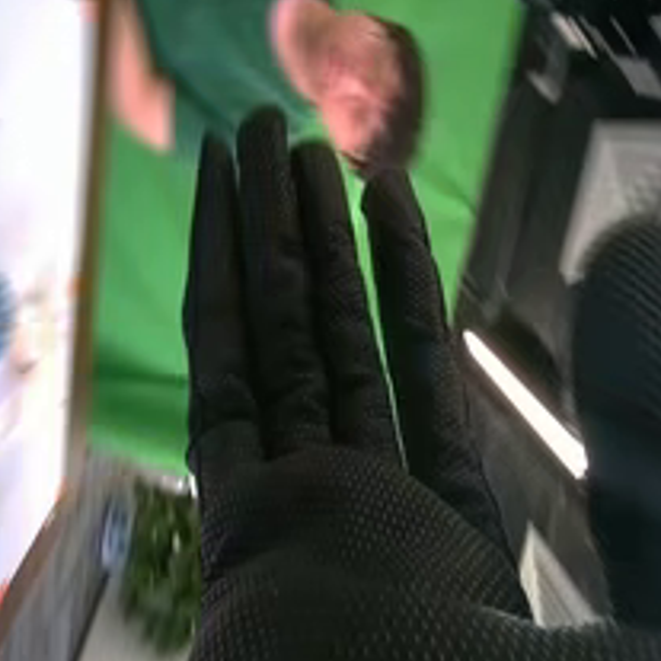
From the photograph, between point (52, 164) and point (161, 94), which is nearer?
point (52, 164)

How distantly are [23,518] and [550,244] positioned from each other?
7.864ft

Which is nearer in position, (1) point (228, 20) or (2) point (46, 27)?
(2) point (46, 27)

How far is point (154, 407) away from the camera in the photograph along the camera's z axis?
133.9cm

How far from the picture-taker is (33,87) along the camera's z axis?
253mm

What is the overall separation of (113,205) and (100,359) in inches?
12.40

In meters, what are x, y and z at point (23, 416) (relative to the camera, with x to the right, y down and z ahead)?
(-0.255, 0.040, 0.300)

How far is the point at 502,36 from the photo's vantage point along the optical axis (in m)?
1.334

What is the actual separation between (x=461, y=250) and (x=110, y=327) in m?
1.323

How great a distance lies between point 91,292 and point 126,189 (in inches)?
37.37

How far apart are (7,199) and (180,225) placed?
1045 mm

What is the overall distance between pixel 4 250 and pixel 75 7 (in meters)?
0.125

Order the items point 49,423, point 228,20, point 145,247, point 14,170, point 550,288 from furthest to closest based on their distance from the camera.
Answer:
point 550,288, point 145,247, point 228,20, point 49,423, point 14,170

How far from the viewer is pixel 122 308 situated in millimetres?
1260

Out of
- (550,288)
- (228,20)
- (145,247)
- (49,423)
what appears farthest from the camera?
(550,288)

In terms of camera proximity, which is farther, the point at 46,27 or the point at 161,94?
the point at 161,94

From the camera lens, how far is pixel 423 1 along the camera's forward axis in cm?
123.0

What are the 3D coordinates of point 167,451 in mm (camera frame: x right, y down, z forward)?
(-618, 258, 1370)

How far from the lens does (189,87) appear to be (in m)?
0.808

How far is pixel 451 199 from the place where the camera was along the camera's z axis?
1.402m

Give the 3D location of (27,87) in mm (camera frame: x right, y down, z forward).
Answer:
(-210, -94, 247)

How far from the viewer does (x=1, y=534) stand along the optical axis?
29.6cm

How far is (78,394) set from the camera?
39.5 centimetres
